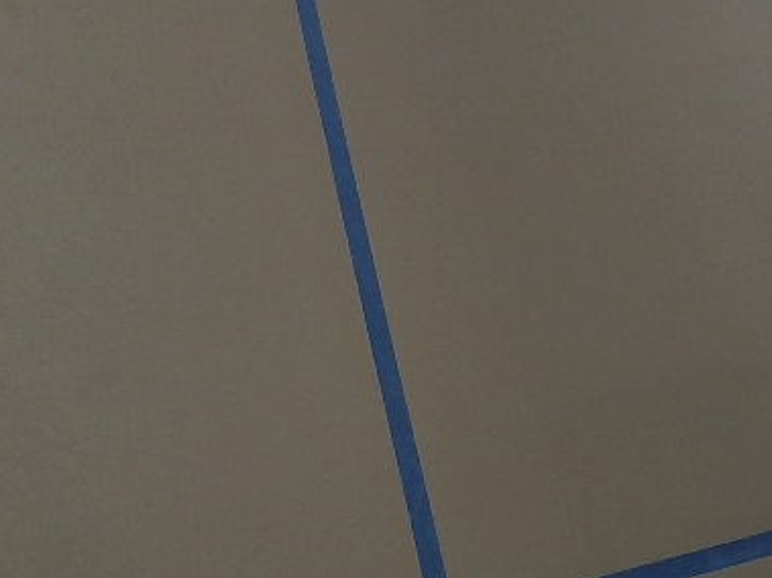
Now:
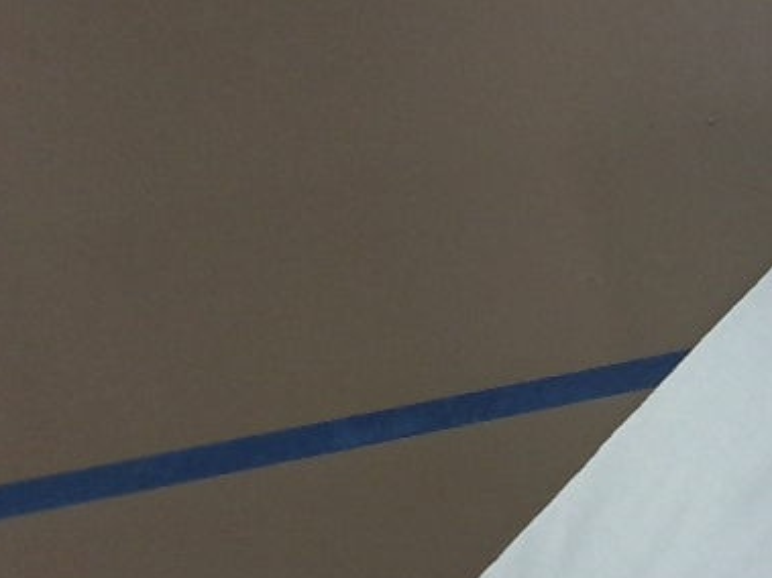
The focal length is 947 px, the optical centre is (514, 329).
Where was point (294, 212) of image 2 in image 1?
[660, 402]
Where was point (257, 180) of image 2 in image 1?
[631, 381]
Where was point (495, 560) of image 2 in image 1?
out of view
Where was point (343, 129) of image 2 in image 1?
[685, 340]
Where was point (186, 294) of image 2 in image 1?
[594, 465]
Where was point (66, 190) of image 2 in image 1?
[506, 400]
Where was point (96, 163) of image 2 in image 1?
[523, 380]
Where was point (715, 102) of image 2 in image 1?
out of view
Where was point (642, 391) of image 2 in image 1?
out of view
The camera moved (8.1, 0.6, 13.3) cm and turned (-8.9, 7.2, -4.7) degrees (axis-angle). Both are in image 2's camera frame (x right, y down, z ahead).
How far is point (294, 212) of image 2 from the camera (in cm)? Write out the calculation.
In image 1: (660, 402)
Lens distortion: small
Corrected for the turn = (660, 402) rotated by (8.9, -7.2, 4.7) degrees = (539, 261)
Disparity in x = 539 - 294 = 245 px
Pixels from centre = 539 - 514 = 25 px
Depth = (focal length · move right - pixels from centre · move ahead) / disparity = (947 · 8.1 - 25 · 13.3) / 245 = (7670.7 - 332.5) / 245 = 7338.2 / 245 = 30.0 cm
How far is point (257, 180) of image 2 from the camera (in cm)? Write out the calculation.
In image 1: (631, 381)
Lens distortion: small
Corrected for the turn = (631, 381) rotated by (8.9, -7.2, 4.7) degrees = (513, 238)
Disparity in x = 513 - 257 = 256 px
Pixels from centre = 513 - 514 = -1 px
Depth = (focal length · move right - pixels from centre · move ahead) / disparity = (947 · 8.1 - (-1) · 13.3) / 256 = (7670.7 - (-13.3)) / 256 = 7684 / 256 = 30.0 cm
